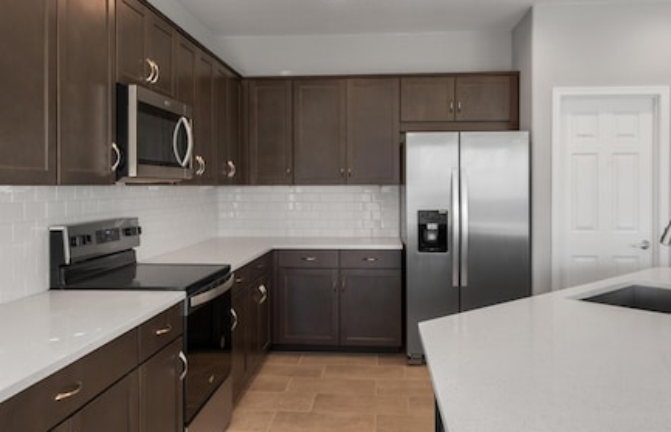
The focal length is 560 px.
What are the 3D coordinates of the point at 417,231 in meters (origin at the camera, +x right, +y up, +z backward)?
(0.60, -0.11, -4.13)

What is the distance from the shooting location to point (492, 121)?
4.46 meters

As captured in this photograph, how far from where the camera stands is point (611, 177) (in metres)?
4.01

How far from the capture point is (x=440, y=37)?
15.5 ft

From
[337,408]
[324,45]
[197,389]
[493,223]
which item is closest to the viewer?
[197,389]

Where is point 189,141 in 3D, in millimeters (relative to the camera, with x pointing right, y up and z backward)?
(-809, 415, -3112)

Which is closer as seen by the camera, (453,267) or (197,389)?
(197,389)

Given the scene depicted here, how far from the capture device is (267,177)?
4.66 m

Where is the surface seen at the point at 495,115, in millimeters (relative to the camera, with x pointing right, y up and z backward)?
(1268, 802, -4448)

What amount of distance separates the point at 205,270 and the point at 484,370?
182 cm

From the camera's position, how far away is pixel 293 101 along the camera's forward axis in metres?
4.61

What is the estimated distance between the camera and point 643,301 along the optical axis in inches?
101

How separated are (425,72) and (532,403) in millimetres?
3859

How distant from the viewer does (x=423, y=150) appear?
4099 millimetres

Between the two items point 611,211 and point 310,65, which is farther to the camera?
point 310,65

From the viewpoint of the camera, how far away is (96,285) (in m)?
2.54

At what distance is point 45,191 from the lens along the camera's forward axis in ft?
8.30

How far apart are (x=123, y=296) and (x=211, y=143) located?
169 cm

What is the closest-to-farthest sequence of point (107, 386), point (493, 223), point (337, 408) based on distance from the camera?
point (107, 386) < point (337, 408) < point (493, 223)

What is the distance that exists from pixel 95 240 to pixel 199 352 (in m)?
0.78

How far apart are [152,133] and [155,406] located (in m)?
1.28

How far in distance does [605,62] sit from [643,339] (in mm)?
2813

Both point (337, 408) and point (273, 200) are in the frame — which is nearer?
point (337, 408)
